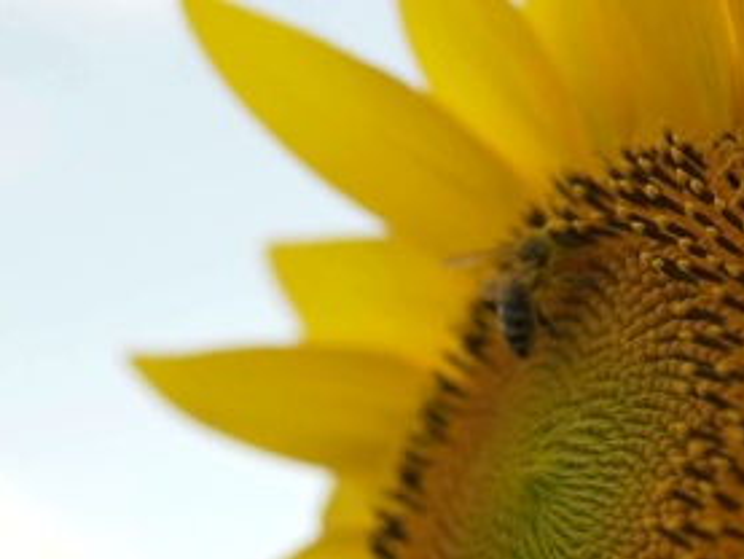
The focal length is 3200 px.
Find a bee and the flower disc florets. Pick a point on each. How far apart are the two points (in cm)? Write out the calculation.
Bee: pixel (519, 286), depth ≈ 36.3 cm
Flower disc florets: pixel (600, 482), depth ≈ 34.8 cm
Difference across the image ≈ 2.4 cm
Depth difference = 36.3 − 34.8 = 1.5 cm
Straight-line distance = √(difference across the image² + depth difference²) = √(2.4² + 1.5²) = 2.8 cm
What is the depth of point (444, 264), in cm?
38.0
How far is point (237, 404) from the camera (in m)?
0.398
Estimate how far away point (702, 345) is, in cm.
34.1
